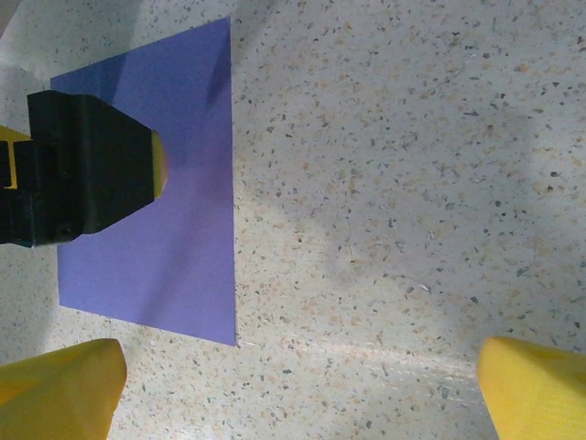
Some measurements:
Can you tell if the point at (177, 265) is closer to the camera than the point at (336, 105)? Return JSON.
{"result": false}
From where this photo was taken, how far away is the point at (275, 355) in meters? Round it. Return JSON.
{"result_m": 0.20}
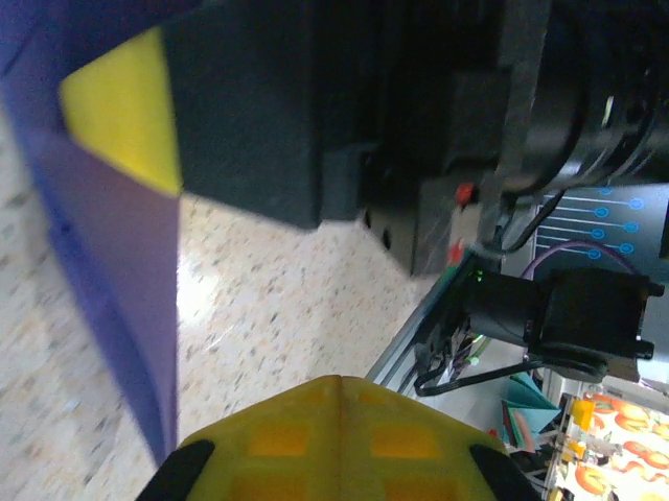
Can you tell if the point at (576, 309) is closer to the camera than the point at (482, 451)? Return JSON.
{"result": false}
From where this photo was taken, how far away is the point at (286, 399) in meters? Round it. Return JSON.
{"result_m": 0.08}
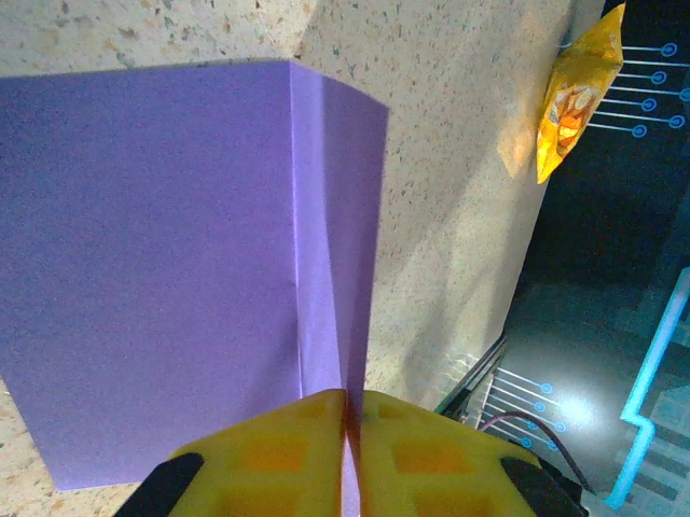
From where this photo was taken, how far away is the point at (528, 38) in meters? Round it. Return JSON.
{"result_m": 0.33}
